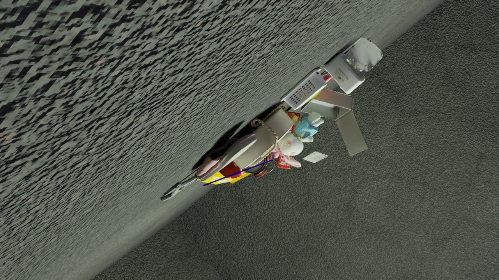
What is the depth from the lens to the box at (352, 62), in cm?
101.1
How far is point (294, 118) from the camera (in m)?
1.481
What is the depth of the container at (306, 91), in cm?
98.8
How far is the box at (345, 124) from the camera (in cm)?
141.3
